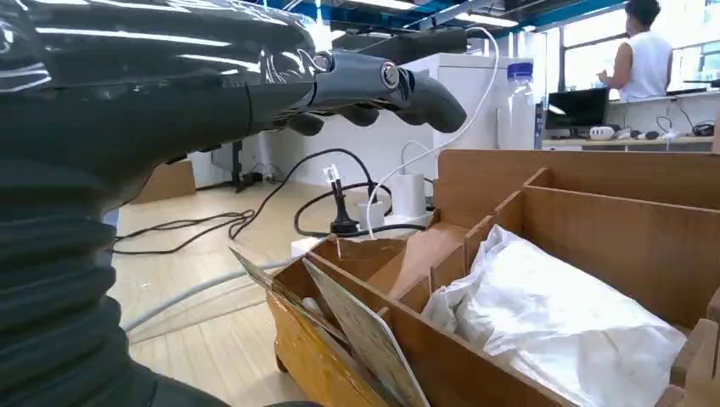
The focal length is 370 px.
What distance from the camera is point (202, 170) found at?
1376 mm

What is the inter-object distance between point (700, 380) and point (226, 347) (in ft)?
0.926

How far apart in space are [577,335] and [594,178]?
93mm

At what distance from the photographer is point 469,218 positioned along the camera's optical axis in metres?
0.247

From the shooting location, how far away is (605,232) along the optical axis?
15.2 cm

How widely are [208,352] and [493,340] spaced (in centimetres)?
23.6

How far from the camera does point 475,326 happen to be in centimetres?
13.8

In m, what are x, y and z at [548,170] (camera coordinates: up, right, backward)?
(0.019, 0.098, -0.194)

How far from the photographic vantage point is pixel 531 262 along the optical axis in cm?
15.8

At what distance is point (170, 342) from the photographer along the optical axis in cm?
29.8

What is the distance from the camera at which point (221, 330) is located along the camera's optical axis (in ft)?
1.023

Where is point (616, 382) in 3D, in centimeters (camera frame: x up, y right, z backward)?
(-5.2, 7.3, -10.5)

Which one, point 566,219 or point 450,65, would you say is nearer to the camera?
point 566,219

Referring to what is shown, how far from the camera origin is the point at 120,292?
42.9 cm

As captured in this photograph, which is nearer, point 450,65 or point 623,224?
point 623,224

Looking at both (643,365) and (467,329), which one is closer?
(643,365)

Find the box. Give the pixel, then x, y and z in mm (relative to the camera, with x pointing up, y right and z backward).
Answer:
[595,229], at (-10, 99, -155)
